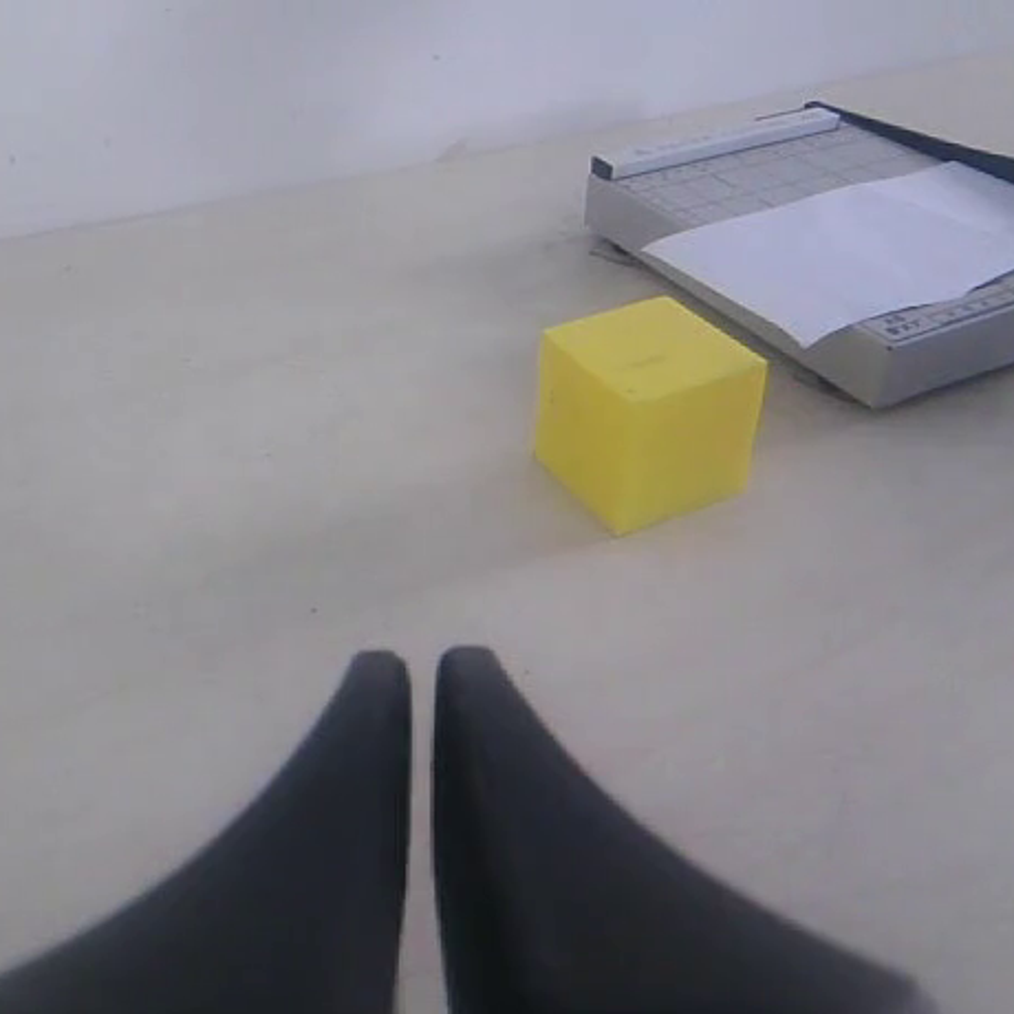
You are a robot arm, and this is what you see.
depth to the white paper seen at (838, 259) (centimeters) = 50.0
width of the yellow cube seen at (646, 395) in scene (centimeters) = 9.1
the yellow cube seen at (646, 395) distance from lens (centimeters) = 36.9
